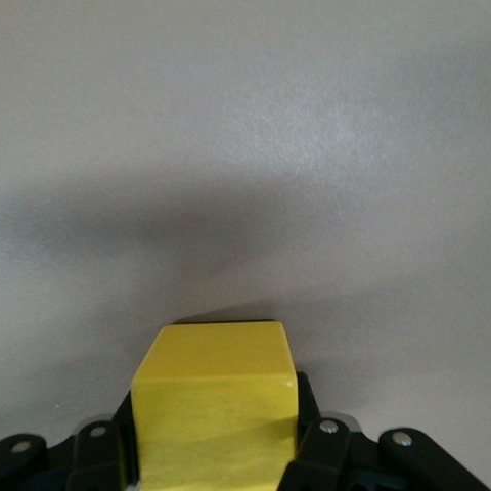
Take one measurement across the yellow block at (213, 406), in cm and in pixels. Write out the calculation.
Physical span ≈ 4.9 cm
Edges: (133, 406), (297, 406)
Span in pixels = 297 − 133 = 164 px
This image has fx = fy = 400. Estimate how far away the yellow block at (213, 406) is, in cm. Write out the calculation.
Distance = focal length × physical span ÷ span in pixels = 400 × 4.9 ÷ 164 = 12.0 cm
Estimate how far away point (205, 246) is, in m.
0.154
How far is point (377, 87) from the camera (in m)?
0.148
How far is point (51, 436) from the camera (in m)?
0.163
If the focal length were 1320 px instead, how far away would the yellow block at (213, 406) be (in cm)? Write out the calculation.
Distance = focal length × physical span ÷ span in pixels = 1320 × 4.9 ÷ 164 = 39.4 cm
